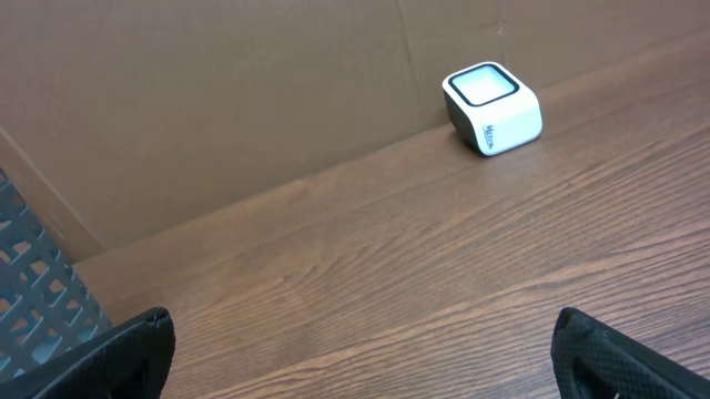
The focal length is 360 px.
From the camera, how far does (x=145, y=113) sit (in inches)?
22.31

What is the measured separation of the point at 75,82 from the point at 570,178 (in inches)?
27.08

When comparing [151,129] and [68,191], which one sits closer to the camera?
[151,129]

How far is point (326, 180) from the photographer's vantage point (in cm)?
58.7

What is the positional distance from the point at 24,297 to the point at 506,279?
36.8 centimetres

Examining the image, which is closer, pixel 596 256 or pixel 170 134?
pixel 596 256

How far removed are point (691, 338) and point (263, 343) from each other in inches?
12.38

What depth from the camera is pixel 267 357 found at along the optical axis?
31.5cm

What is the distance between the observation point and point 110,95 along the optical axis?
0.550 metres

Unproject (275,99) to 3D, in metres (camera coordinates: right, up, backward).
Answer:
(-0.131, 0.163, -0.575)

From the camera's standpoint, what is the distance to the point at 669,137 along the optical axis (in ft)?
1.264

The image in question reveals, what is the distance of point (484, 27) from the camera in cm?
55.4

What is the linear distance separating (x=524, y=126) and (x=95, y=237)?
0.745 m

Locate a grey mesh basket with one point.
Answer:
(32, 299)

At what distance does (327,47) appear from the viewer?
21.45 inches

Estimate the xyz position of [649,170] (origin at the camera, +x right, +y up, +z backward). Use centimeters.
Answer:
(29.0, 3.1, -35.4)

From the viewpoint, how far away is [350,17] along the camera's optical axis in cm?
52.8
